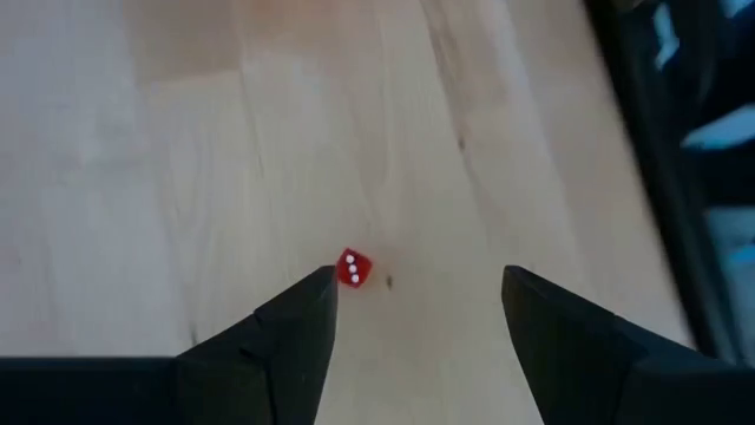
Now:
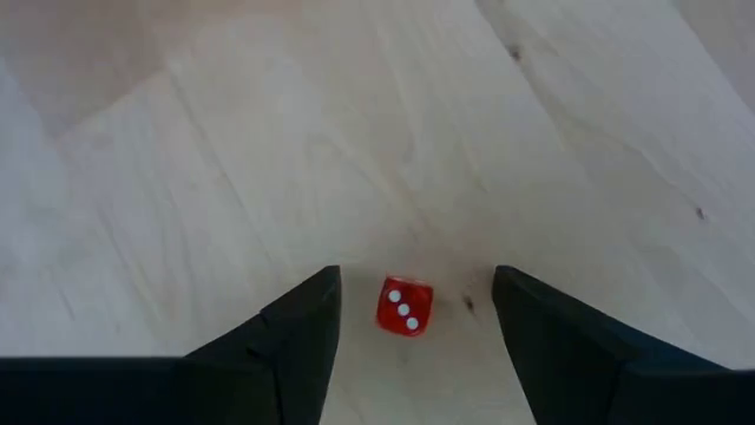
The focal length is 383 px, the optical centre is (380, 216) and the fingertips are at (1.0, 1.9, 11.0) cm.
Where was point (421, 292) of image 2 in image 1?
[365, 261]
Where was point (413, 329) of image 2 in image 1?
[355, 283]
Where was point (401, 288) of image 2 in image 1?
[354, 255]
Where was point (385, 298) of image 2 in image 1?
[343, 259]
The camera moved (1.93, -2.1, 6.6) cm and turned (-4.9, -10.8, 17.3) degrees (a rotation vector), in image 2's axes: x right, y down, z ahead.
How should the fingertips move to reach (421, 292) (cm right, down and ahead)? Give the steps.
In image 1: (365, 261)
Lens distortion: small
With the camera's turn undone = (365, 261) rotated by (4.9, 10.8, -17.3) degrees = (446, 220)
Parallax in y = 220 − 292 = -72 px
Pixels from centre = 220 − 216 = 4 px
Depth = (focal length × move down − pixels from centre × move ahead) / parallax = (383 × (-2.1) − 4 × 6.6) / (-72) = (-804.3 − 26.4) / (-72) = -830.7 / (-72) = 11.5 cm
Right of the camera = (x − centre x) × depth / focal length = (421 − 380) × 11.5 / 383 = 1.2 cm
Down from the camera = (y − centre y) × depth / focal length = (292 − 216) × 11.5 / 383 = 2.3 cm
Offset = (right, down, depth) − fingertips = (1.2, 2.3, 11.5) − (1.0, 1.9, 11.0) = (0.2, 0.4, 0.5) cm
Would closing now pinch that exact spot? yes
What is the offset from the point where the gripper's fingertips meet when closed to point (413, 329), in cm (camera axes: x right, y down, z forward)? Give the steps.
In image 1: (355, 283)
Lens distortion: small
With the camera's turn undone = (355, 283) rotated by (4.9, 10.8, -17.3) degrees = (442, 244)
Parallax in y = 244 − 329 = -85 px
Pixels from centre = 244 − 216 = 28 px
Depth = (focal length × move down − pixels from centre × move ahead) / parallax = (383 × (-2.1) − 28 × 6.6) / (-85) = (-804.3 − 184.8) / (-85) = -989.1 / (-85) = 11.6 cm
Right of the camera = (x − centre x) × depth / focal length = (413 − 380) × 11.6 / 383 = 1.0 cm
Down from the camera = (y − centre y) × depth / focal length = (329 − 216) × 11.6 / 383 = 3.4 cm
Offset = (right, down, depth) − fingertips = (1.0, 3.4, 11.6) − (1.0, 1.9, 11.0) = (0.0, 1.5, 0.6) cm
Would closing now pinch that exact spot? maybe
